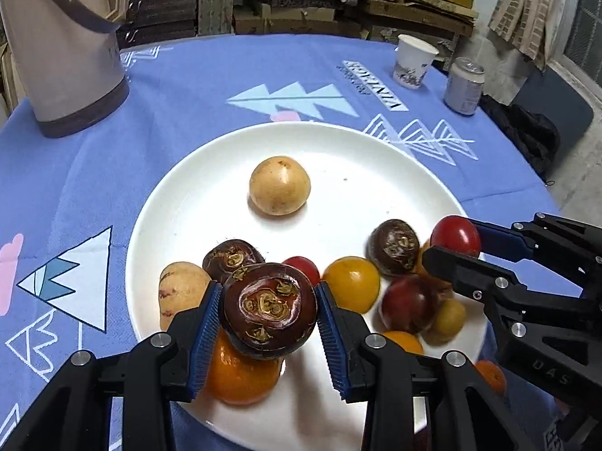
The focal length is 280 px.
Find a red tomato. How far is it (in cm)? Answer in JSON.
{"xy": [454, 233], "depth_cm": 12.8}
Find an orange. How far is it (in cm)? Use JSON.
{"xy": [239, 380], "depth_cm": 11.5}
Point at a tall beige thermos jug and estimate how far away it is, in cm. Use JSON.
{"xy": [86, 66], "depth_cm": 25.1}
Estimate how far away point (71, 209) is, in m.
0.221
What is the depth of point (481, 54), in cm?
104.6
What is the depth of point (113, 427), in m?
0.120
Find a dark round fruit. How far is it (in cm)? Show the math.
Pixel: (268, 308)
Edge pixels: (220, 318), (316, 302)
Apparent size = sqrt((316 - 220)**2 + (318 - 302)**2) = 97 px
True size ~ 3.9 cm
Distance from the camera = focal length * true size / apparent size = 280 * 3.9 / 97 = 11.3 cm
